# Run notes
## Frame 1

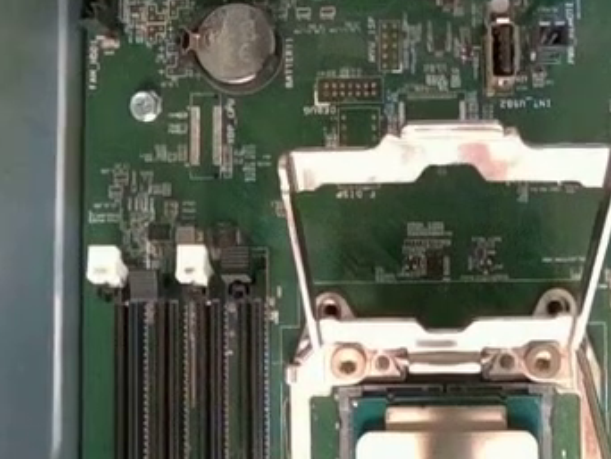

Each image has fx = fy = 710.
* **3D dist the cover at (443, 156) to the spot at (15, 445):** 0.112m.
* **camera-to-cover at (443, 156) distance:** 0.120m.
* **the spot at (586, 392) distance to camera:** 0.163m.
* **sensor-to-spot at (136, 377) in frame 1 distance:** 0.179m.
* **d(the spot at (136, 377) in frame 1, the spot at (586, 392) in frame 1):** 0.110m.
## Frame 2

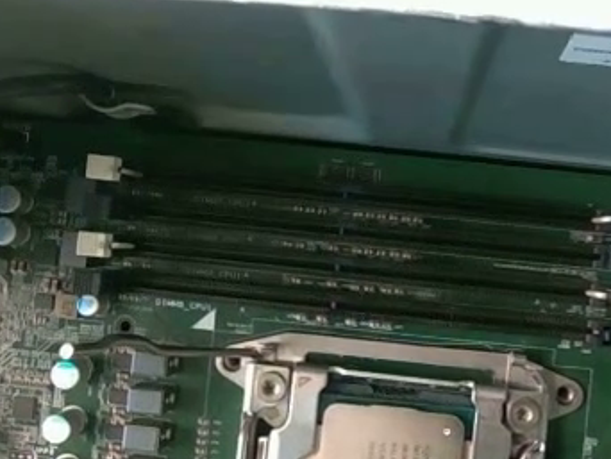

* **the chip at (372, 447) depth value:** 0.189m.
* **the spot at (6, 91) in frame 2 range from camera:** 0.170m.
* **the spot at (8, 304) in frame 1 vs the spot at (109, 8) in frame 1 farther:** The spot at (109, 8) in frame 1.
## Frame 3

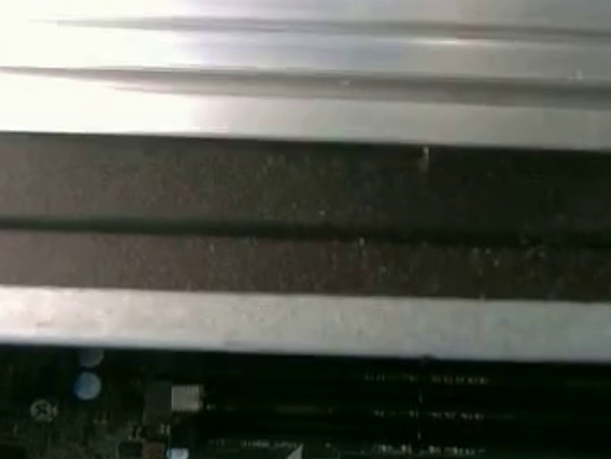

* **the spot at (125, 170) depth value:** 0.063m.
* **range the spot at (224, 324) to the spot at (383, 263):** 0.015m.
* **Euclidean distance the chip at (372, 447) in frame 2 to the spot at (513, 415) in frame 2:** 0.039m.
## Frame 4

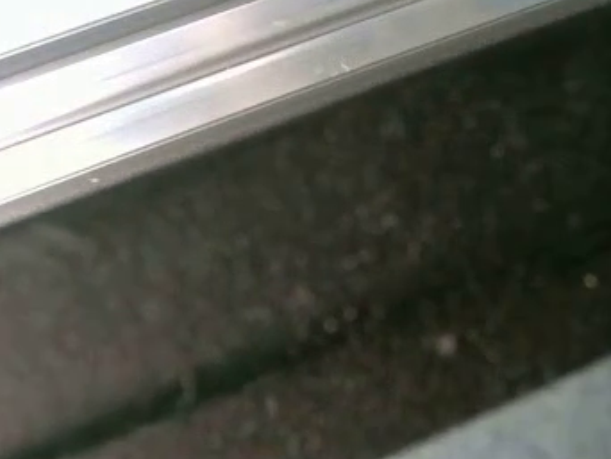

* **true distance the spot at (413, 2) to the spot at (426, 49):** 0.015m.
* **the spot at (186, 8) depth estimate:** 0.213m.
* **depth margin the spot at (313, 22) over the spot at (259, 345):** 0.185m.
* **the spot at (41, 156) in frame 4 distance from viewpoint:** 0.210m.
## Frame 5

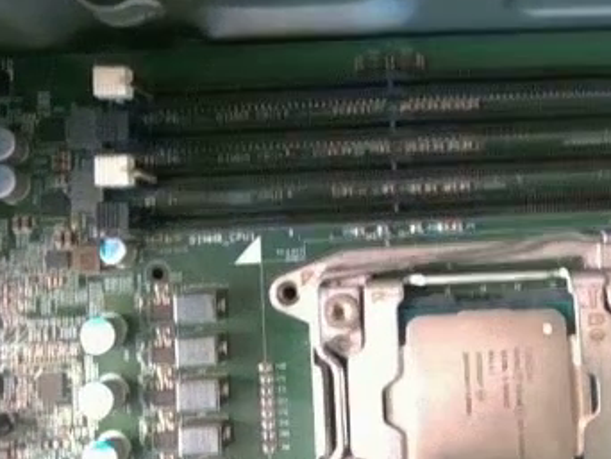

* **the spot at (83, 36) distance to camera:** 0.179m.
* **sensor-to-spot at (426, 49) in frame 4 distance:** 0.208m.
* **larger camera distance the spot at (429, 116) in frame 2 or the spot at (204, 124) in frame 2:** The spot at (204, 124) in frame 2.
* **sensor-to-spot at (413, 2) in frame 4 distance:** 0.210m.
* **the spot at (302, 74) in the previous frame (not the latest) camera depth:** 0.209m.
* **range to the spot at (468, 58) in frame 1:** 0.173m.
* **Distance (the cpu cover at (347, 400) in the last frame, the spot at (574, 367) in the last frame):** 0.055m.
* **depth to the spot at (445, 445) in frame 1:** 0.162m.
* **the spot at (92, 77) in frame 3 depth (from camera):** 0.250m.
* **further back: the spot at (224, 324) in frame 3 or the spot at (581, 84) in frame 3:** The spot at (581, 84) in frame 3.
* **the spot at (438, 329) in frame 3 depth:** 0.060m.
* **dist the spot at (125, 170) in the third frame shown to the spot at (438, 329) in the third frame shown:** 0.030m.
